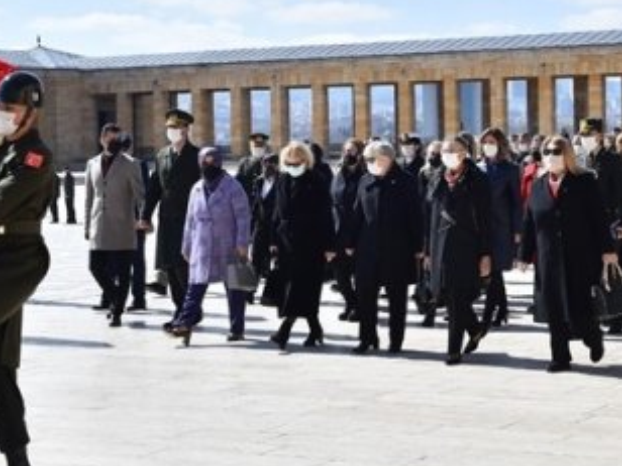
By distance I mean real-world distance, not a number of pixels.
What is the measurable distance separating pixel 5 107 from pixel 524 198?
9398 millimetres

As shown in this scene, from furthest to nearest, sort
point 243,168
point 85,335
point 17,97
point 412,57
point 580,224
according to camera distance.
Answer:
1. point 412,57
2. point 243,168
3. point 85,335
4. point 580,224
5. point 17,97

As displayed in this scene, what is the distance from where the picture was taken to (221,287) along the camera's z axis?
665 inches

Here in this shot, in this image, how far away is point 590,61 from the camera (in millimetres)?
48441

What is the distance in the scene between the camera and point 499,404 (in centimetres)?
864

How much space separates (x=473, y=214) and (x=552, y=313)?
1087 mm

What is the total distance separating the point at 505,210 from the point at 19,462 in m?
7.96

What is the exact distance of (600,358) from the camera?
10150 millimetres

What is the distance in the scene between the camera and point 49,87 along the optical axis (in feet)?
207

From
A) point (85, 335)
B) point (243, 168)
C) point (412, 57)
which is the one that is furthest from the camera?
point (412, 57)

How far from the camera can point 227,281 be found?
11.9 meters

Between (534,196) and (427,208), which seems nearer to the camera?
(534,196)

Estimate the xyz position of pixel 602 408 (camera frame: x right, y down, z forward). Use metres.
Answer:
(1.69, 1.02, 8.39)

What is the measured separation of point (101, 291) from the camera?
14.9 metres

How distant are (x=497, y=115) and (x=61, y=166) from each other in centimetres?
2110

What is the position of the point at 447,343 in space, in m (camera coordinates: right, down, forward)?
(1.07, 0.87, 11.47)

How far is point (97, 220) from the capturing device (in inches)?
514

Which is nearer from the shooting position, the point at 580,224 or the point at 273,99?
the point at 580,224

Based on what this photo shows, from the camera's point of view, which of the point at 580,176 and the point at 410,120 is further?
the point at 410,120

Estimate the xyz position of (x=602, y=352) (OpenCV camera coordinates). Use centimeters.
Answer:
(206, 84, 1024)

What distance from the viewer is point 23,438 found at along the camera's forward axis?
6.39m

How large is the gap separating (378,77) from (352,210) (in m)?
41.8

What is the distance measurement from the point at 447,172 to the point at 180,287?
11.2 feet
